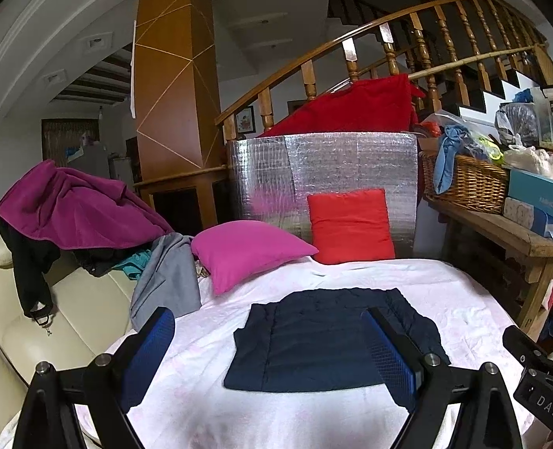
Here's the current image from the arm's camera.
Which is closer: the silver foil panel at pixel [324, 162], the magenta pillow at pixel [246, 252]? The magenta pillow.
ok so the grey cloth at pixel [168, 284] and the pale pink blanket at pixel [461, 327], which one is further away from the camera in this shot The grey cloth.
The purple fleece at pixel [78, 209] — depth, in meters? 0.578 meters.
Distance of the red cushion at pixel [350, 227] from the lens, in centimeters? 114.7 centimeters.
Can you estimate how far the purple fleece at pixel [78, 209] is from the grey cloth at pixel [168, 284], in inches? 16.7 inches.
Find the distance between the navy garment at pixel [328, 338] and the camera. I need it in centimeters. 49.5 centimeters.
